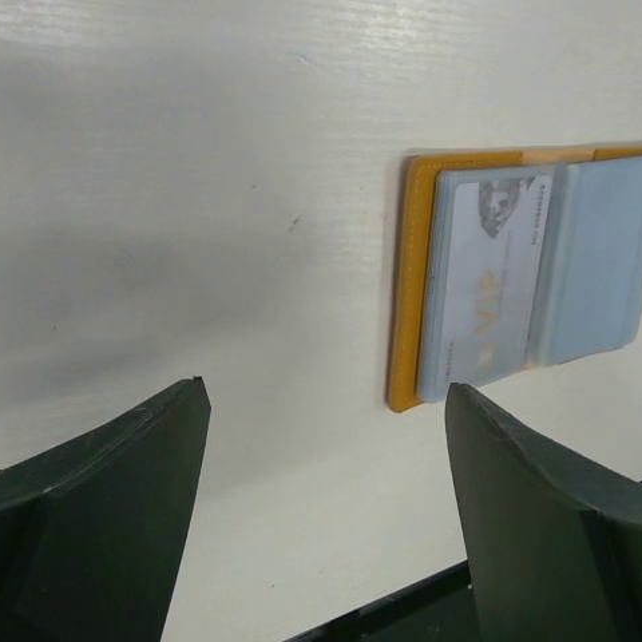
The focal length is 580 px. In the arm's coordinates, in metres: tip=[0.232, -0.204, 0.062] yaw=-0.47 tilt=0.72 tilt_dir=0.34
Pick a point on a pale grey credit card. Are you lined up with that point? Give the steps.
Pale grey credit card: pixel (494, 201)
Spot straight below the gripper: (245, 319)
Gap right in the picture: about 0.097 m
Gap up in the picture: about 0.032 m
Picture right, in the arm's axes = (cos(yaw), sin(yaw)) = (cos(-0.47), sin(-0.47)) = (0.892, -0.453)
Picture up, in the arm's axes = (-sin(yaw), cos(yaw)) = (0.453, 0.892)
Move = gap right * picture right + gap up * picture up = 0.097 * (0.892, -0.453) + 0.032 * (0.453, 0.892) = (0.101, -0.015) m
Goal = tip + move = (0.232, -0.204) + (0.101, -0.015) = (0.333, -0.219) m
Length of the move = sqrt(0.101^2 + (-0.015)^2) = 0.102 m
Lined up (within 0.02 m)? 0.102 >= 0.02, so no
